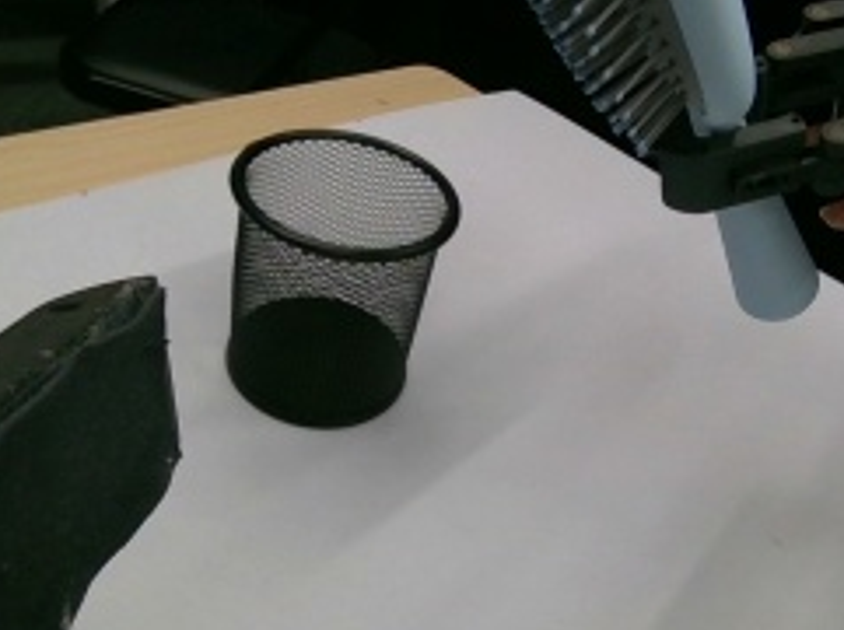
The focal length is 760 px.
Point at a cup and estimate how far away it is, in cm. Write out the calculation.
Location: (348, 201)
Opposite edges: (340, 426), (346, 132)
Size in the image = √((346 − 340)² + (426 − 132)²) = 294 px
Physical size ≈ 12.8 cm
Distance = focal length × physical size / size in the image = 760 × 12.8 / 294 = 33.1 cm
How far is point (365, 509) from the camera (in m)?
0.31
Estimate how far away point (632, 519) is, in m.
0.34
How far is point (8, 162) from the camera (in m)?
0.44
